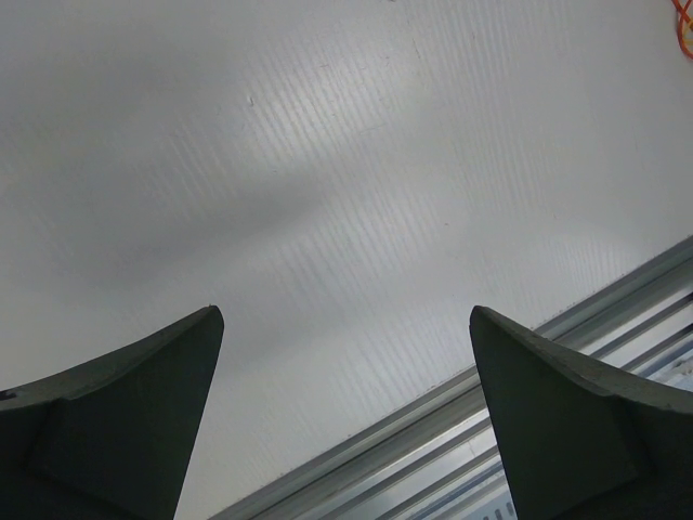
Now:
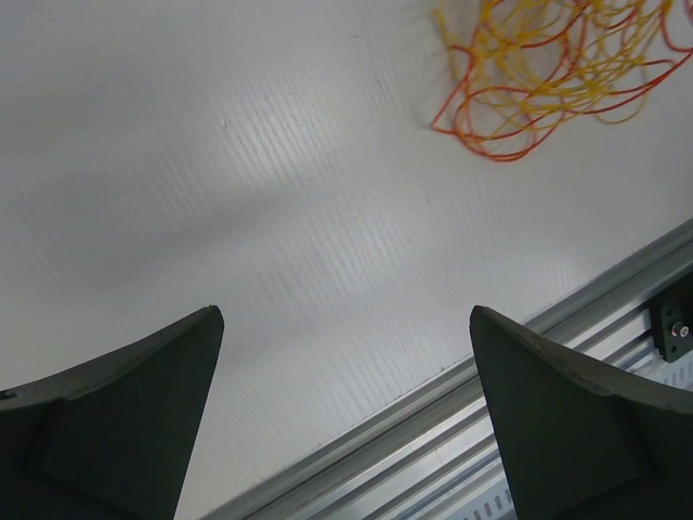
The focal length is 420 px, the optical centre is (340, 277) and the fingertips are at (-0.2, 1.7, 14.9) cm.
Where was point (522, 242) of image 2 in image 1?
[567, 224]
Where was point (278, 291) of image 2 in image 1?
[308, 280]
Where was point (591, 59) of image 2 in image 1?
out of view
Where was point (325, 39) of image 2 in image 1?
[359, 4]
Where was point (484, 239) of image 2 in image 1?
[527, 222]
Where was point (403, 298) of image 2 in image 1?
[438, 285]
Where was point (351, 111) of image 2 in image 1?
[386, 84]
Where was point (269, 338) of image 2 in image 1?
[298, 328]
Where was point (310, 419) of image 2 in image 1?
[339, 409]
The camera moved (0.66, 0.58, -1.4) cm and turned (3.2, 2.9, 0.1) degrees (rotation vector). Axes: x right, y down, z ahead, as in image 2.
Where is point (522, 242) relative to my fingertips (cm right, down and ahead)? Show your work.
Same point in image 1: (567, 224)
Lens distortion: small, but the parallax is too slight for a reliable depth
Depth by eye ~ 29.0 cm
Right of the camera ~ 12.8 cm
Down from the camera ~ -2.5 cm
From the fingertips = (right, down, depth) - fingertips = (12.8, -2.5, 29.0) - (-0.2, 1.7, 14.9) = (13.0, -4.2, 14.1) cm
Would the fingertips close on that exact spot? no
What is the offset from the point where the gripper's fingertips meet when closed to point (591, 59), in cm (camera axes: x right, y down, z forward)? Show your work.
Same point in image 1: out of view, so can't triangulate
Depth by eye ~ 26.3 cm
Right of the camera ~ 16.5 cm
Down from the camera ~ -14.4 cm
From the fingertips = (right, down, depth) - fingertips = (16.5, -14.4, 26.3) - (-0.2, 1.7, 14.9) = (16.7, -16.1, 11.4) cm
Would the fingertips close on that exact spot? no
